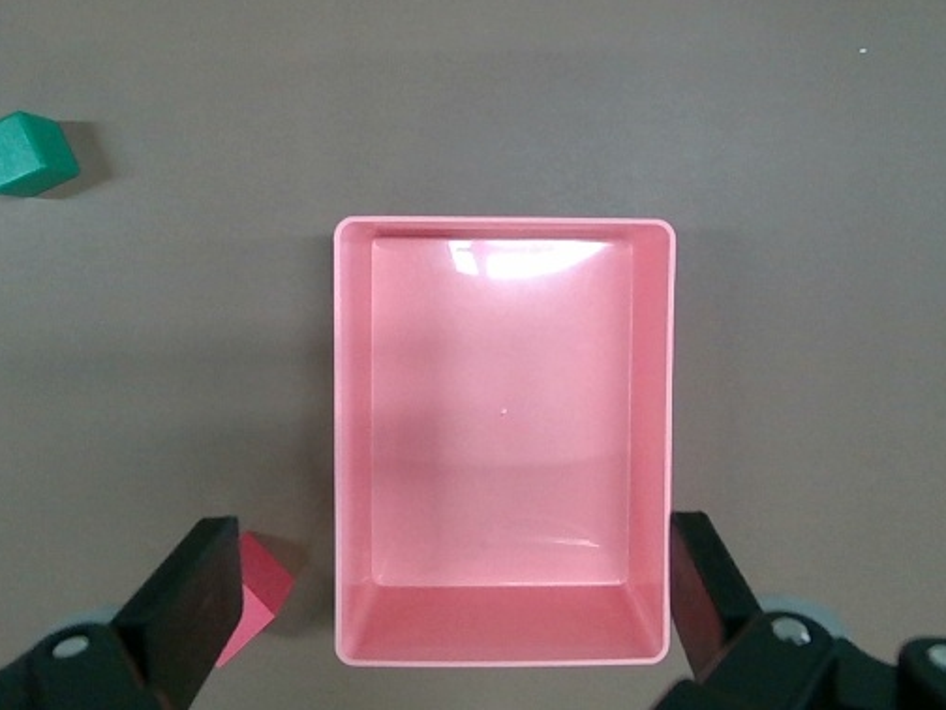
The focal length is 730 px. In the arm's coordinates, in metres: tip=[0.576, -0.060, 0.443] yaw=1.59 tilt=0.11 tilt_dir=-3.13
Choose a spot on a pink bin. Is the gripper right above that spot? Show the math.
Pink bin: pixel (505, 342)
Spot straight below the gripper: (486, 329)
Error right in the image ≈ 0.016 m
Error up in the image ≈ -0.011 m
Image right, in the arm's axes = (cos(yaw), sin(yaw)) = (cos(1.59), sin(1.59)) = (-0.019, 1.000)
Image up, in the arm's axes = (-sin(yaw), cos(yaw)) = (-1.000, -0.019)
Move = error right × image right + error up × image up = 0.016 × (-0.019, 1.000) + (-0.011) × (-1.000, -0.019) = (0.011, 0.016) m
Goal = tip + move = (0.576, -0.060) + (0.011, 0.016) = (0.587, -0.044) m
Distance to move = √(0.011² + 0.016²) = 0.019 m
Lined up (within 0.02 m)? 0.019 < 0.02, so yes
